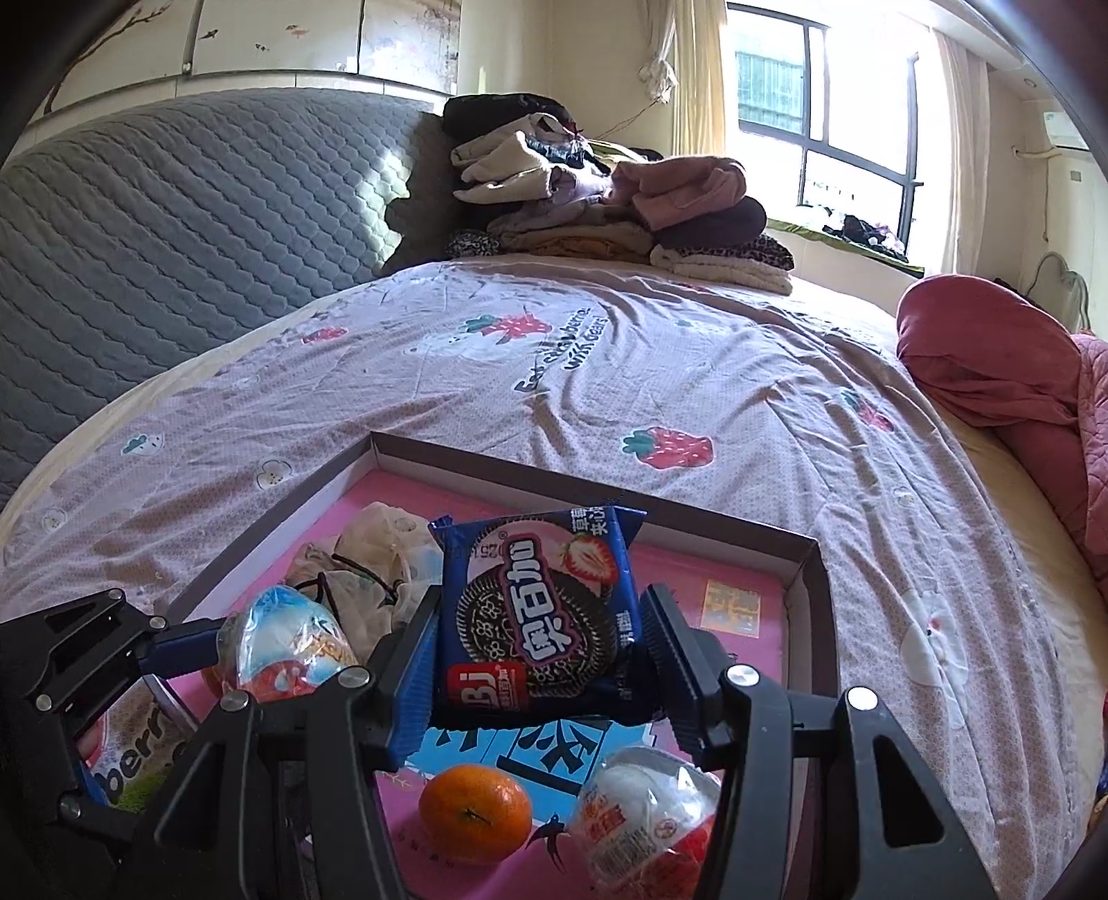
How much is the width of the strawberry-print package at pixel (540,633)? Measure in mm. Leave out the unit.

49

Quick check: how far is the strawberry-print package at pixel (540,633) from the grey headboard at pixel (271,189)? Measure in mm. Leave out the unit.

972

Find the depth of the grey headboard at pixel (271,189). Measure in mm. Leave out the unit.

566

